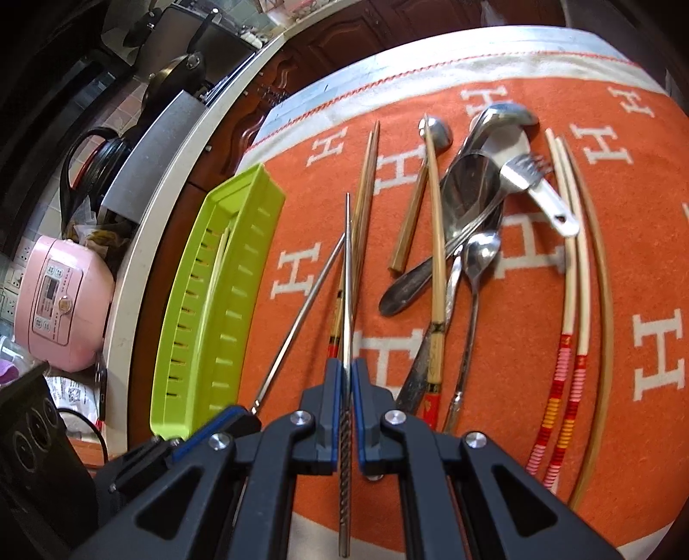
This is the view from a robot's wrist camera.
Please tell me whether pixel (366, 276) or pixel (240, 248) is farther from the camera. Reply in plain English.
Pixel (240, 248) lies farther out.
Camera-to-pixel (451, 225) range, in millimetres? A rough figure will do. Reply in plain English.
Maybe 140 mm.
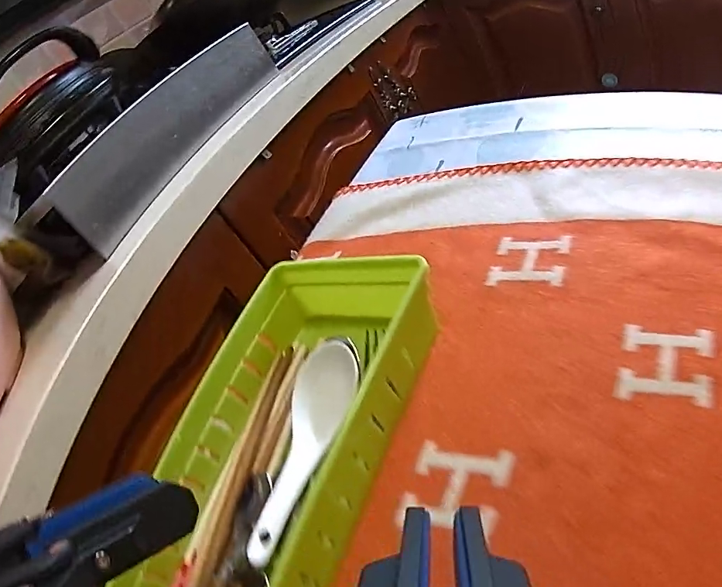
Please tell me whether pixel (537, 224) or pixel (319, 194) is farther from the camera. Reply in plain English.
Pixel (319, 194) lies farther out.
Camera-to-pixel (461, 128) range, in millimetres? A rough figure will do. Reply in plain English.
Maybe 446 mm.
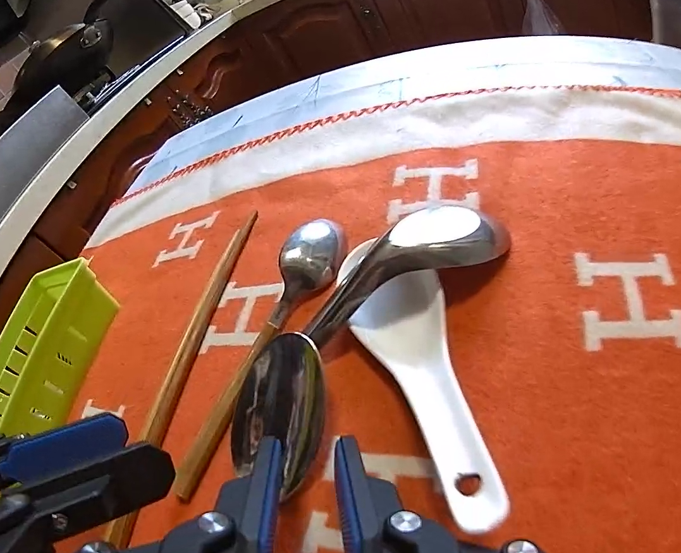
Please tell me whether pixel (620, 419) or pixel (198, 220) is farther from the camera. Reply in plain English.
Pixel (198, 220) lies farther out.
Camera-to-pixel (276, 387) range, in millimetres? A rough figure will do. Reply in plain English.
Maybe 123 mm.
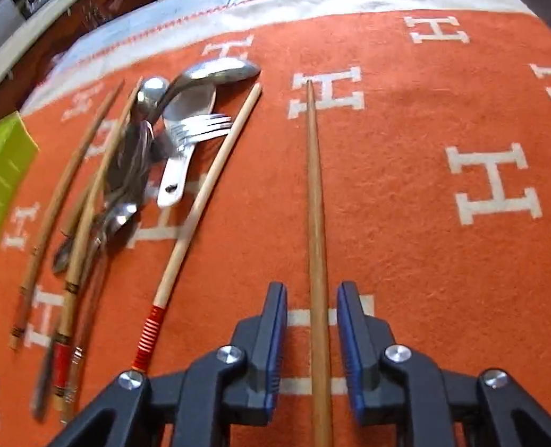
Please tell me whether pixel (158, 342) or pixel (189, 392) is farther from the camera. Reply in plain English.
Pixel (158, 342) lies farther out.
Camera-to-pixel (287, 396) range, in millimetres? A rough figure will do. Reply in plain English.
Maybe 115 mm.
